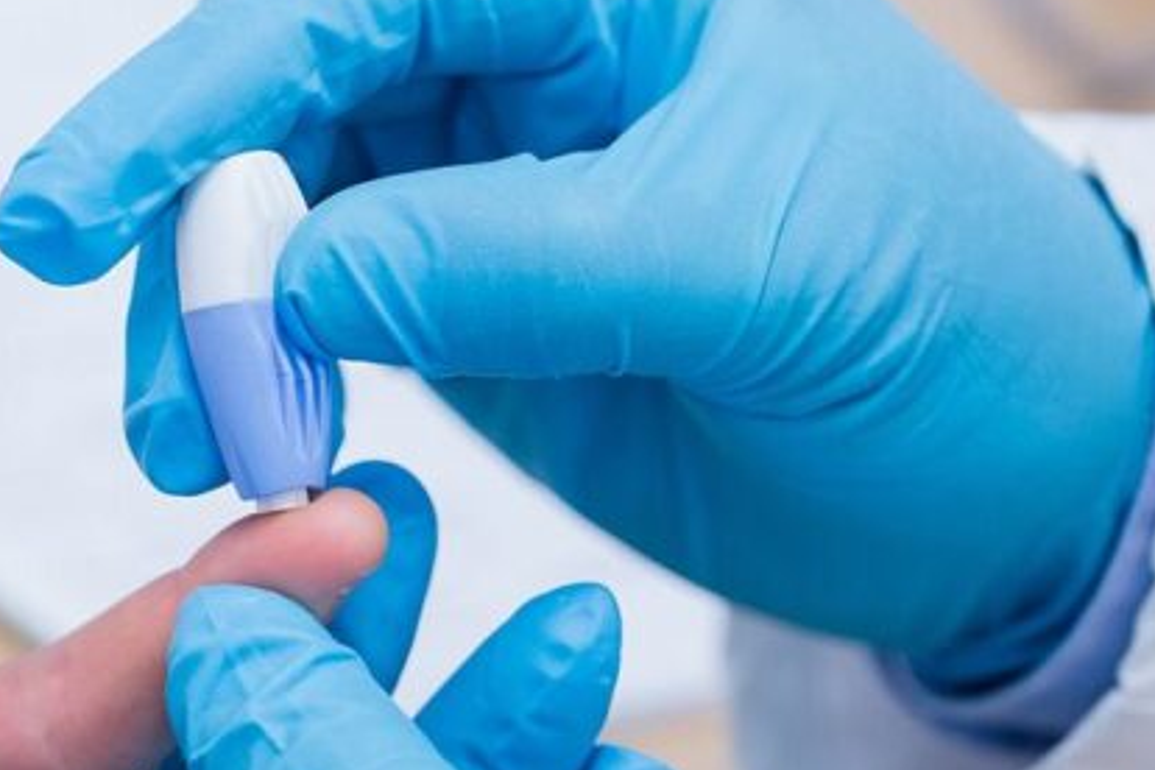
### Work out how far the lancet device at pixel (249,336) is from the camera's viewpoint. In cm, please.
Looks like 48.9 cm.

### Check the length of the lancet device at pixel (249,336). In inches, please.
around 1.7 in

